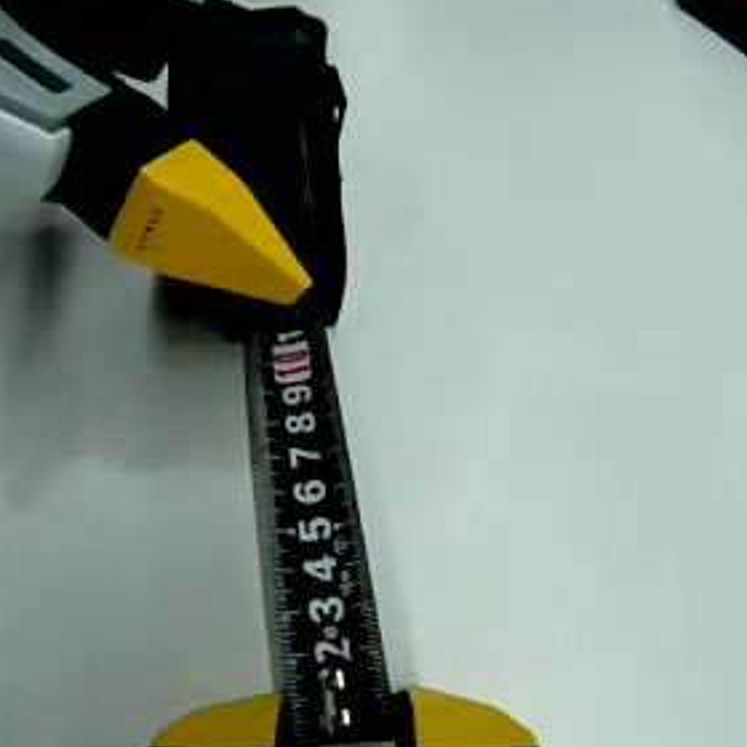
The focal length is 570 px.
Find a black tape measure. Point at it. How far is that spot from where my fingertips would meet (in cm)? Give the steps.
Where the fingertips would meet: at (362, 669), depth ≈ 12.5 cm
Black tape measure: at (324, 625), depth ≈ 11.3 cm
Forward = object depth - fingertip depth = 11.3 - 12.5 = -1.2 cm
Right of the fingertips ≈ -0.9 cm
Down from the fingertips ≈ -1.7 cm
Distance = √(forward² + right² + down²) = √((-1.2)² + (-0.9)² + (-1.7)²) = 2.3 cm
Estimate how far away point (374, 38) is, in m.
0.29
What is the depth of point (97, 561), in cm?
14.9
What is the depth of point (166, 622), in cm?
14.0
